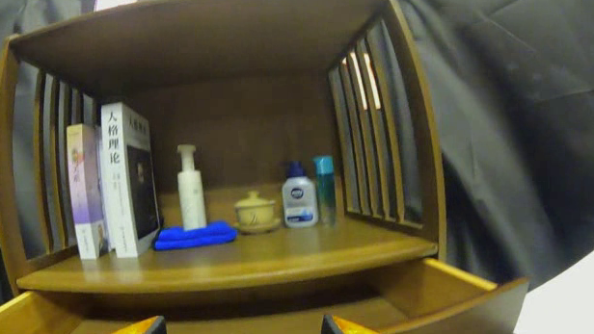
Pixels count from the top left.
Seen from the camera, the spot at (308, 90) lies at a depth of 71 cm.
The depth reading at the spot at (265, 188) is 67 cm.
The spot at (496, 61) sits 96 cm from the camera.
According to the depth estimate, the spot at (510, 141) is 93 cm from the camera.
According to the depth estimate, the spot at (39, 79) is 37 cm from the camera.
